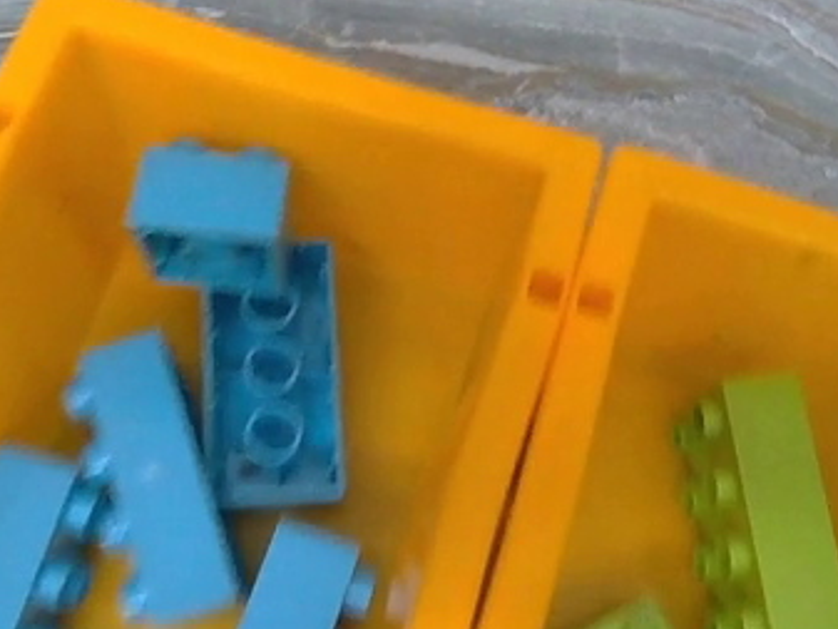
Query: After rotating this photo by 180 degrees, is the lime green lego at x=757, y=493 to the right or left of the small blue brick at x=128, y=394?
[A] right
[B] left
Result: [B]
Query: Of the lime green lego at x=757, y=493 or the small blue brick at x=128, y=394, which would a left-moving sweep hit last?
[A] the small blue brick
[B] the lime green lego
Result: [A]
